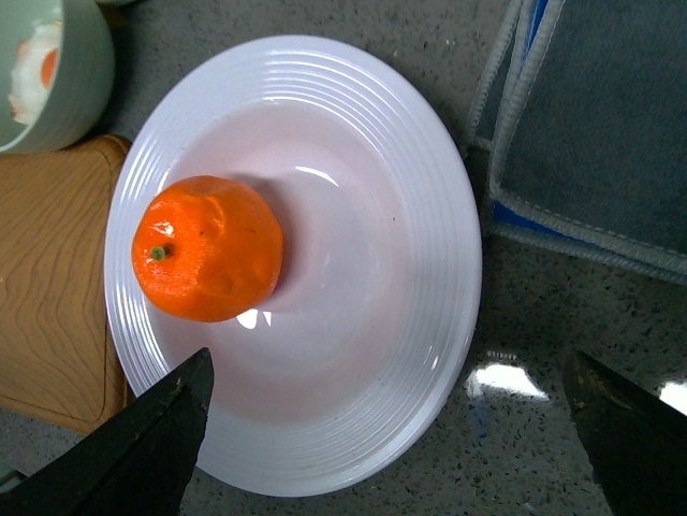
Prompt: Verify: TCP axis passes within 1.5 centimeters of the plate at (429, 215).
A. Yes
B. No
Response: B.

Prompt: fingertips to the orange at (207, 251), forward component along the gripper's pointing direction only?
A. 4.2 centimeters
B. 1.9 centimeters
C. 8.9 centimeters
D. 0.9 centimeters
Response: C.

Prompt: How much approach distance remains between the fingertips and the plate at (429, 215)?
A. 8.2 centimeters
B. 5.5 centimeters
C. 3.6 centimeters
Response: A.

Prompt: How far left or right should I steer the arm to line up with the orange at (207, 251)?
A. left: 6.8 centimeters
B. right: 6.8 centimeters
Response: A.

